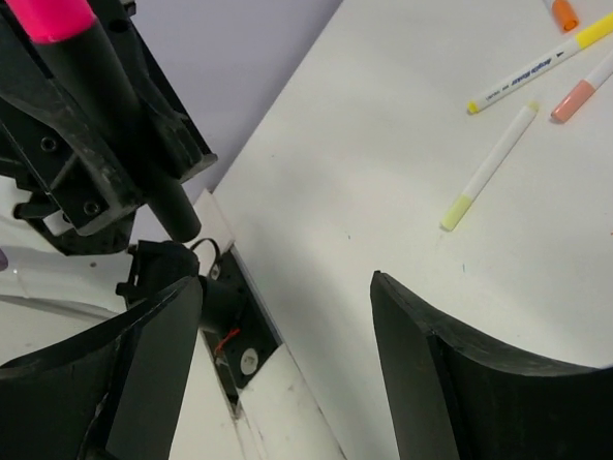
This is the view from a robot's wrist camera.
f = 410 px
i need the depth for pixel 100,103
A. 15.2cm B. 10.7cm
B. 10.7cm
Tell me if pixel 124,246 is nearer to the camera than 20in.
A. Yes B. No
A. Yes
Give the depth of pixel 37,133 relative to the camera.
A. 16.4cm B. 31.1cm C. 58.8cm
A. 16.4cm
